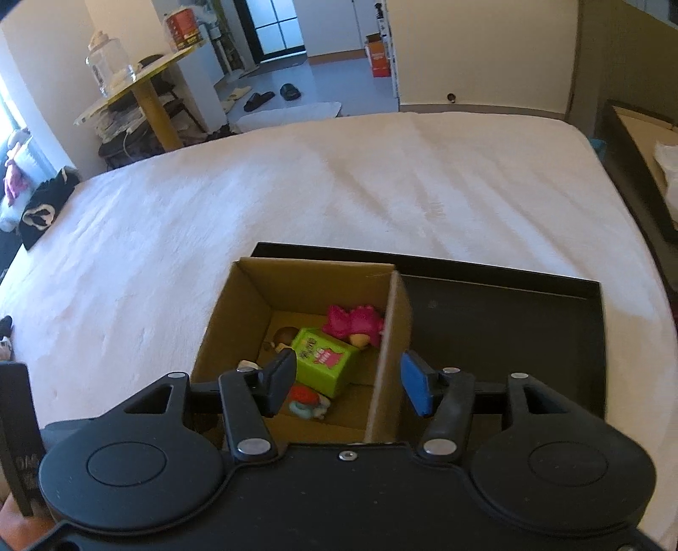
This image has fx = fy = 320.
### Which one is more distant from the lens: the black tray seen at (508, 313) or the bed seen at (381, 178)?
The bed is further.

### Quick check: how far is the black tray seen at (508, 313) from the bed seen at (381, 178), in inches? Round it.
Approximately 11 in.

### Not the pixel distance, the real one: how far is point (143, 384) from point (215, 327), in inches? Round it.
Around 8 in.

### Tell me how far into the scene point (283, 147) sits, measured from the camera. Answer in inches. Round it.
Its depth is about 23 in.

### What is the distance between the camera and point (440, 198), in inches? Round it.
The depth is 17 in.

